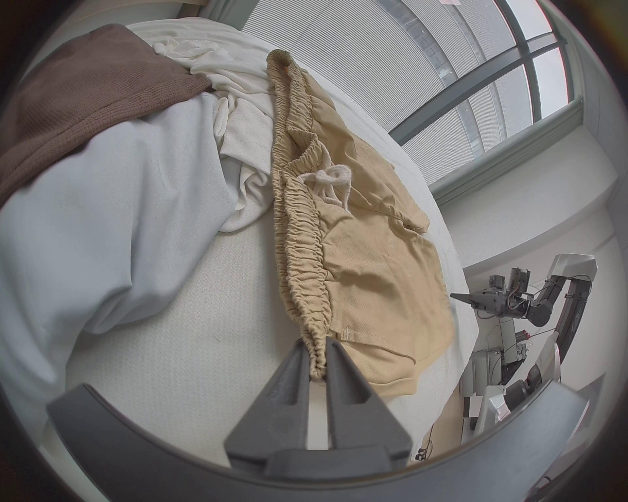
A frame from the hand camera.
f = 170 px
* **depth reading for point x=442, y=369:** 237 mm.
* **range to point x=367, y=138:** 442 mm.
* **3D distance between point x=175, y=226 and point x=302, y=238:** 76 mm.
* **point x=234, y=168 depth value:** 113 mm.
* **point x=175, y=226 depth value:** 75 mm.
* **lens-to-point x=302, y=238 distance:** 110 mm.
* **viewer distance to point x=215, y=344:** 79 mm.
